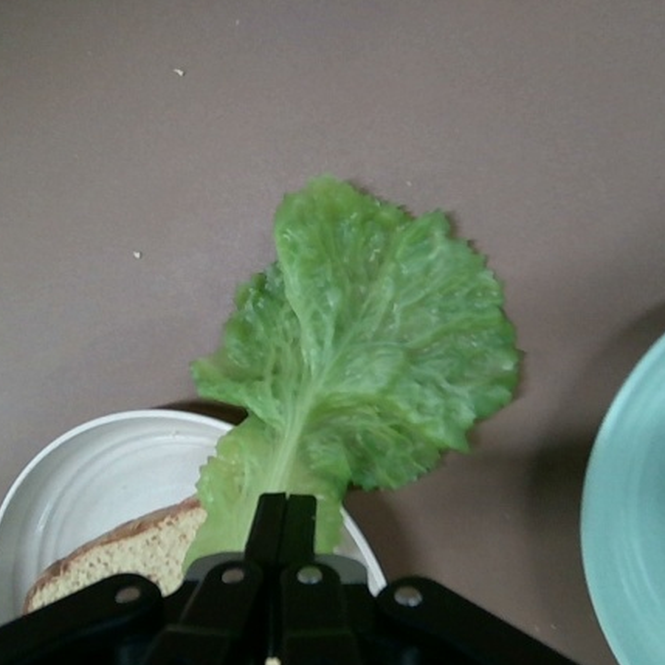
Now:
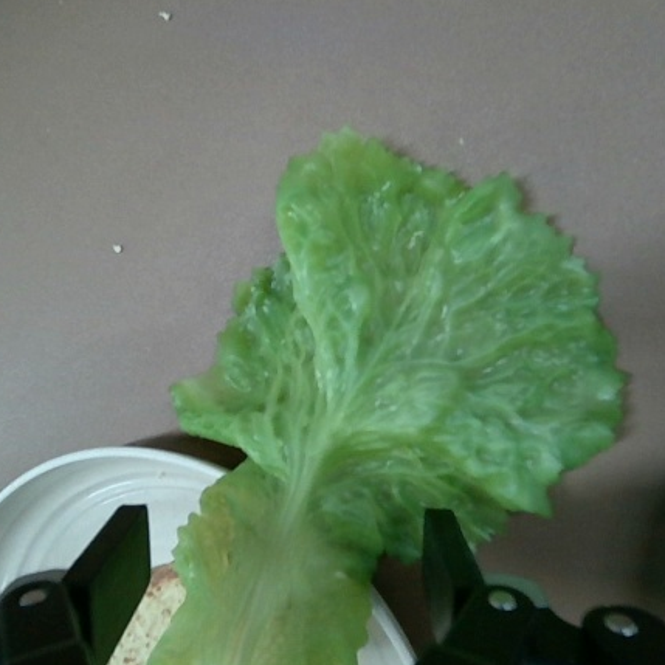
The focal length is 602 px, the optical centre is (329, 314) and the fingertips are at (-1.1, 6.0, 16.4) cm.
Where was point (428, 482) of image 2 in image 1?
[382, 431]
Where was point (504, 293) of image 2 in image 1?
[437, 295]
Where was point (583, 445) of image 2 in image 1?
[490, 401]
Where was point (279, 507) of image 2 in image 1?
[277, 449]
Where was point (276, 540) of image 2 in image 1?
[275, 472]
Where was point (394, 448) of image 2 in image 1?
[358, 406]
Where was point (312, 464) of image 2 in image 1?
[301, 416]
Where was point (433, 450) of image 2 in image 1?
[386, 406]
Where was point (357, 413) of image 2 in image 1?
[333, 379]
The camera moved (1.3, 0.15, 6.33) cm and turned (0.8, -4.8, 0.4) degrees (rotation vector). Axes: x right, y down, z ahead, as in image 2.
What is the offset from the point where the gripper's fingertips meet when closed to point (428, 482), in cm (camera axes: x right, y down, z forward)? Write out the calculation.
In image 1: (382, 431)
Lens distortion: small
With the camera's turn undone = (382, 431) rotated by (-0.8, 4.8, -0.4) degrees = (434, 441)
Disparity in y = 441 − 482 = -41 px
Pixels from centre = 441 − 314 = 127 px
Depth = (focal length × move down − pixels from centre × move ahead) ÷ disparity = (602 × 0.15 − 127 × 6.33) ÷ (-41) = (90.3 − 803.91) ÷ (-41) = -713.61 ÷ (-41) = 17.4 cm
Right of the camera = (x − centre x) × depth ÷ focal length = (428 − 329) × 17.4 ÷ 602 = 2.9 cm
Down from the camera = (y − centre y) × depth ÷ focal length = (482 − 314) × 17.4 ÷ 602 = 4.9 cm
Offset = (right, down, depth) − fingertips = (2.9, 4.9, 17.4) − (-1.1, 6.0, 16.4) = (4.0, -1.1, 1.0) cm
Would the fingertips close on that exact spot? maybe
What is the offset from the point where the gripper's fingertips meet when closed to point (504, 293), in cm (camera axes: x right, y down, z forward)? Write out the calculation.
In image 1: (437, 295)
Lens distortion: small, but the point shifts too little to triangulate reliably
Depth ≈ 16.6 cm
Right of the camera = (x − centre x) × depth ÷ focal length = (504 − 329) × 16.6 ÷ 602 = 4.8 cm
Down from the camera = (y − centre y) × depth ÷ focal length = (293 − 314) × 16.6 ÷ 602 = -0.6 cm
Offset = (right, down, depth) − fingertips = (4.8, -0.6, 16.6) − (-1.1, 6.0, 16.4) = (5.9, -6.6, 0.2) cm
Would the fingertips close on that exact spot? no
